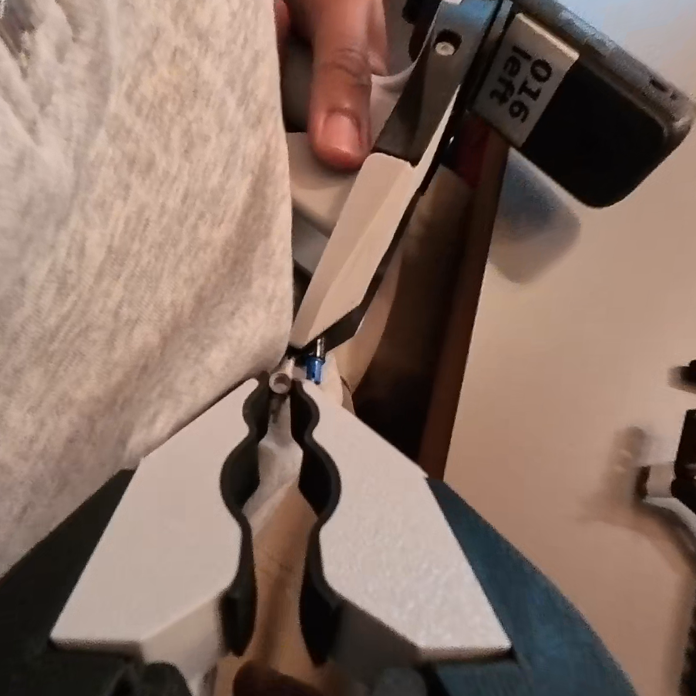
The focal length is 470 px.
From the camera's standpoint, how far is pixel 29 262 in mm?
87

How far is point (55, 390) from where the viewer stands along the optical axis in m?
0.10

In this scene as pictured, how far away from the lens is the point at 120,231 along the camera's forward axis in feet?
0.35

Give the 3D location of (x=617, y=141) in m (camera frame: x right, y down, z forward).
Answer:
(0.101, -0.076, 0.218)

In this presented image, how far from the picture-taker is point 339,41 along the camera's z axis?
0.17 meters

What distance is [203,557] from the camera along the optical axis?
69 mm

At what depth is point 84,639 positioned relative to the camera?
54 millimetres

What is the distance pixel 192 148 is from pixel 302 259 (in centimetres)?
6.6

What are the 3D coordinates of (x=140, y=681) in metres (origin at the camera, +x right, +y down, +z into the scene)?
(-0.026, 0.042, 0.051)

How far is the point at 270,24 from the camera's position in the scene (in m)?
0.15

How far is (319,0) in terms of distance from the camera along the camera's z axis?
0.18 metres

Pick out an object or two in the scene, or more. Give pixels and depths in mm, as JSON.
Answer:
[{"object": "grey sleeve", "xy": [280, 380], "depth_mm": 141}]

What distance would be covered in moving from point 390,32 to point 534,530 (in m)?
0.25

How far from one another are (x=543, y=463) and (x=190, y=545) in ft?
0.53
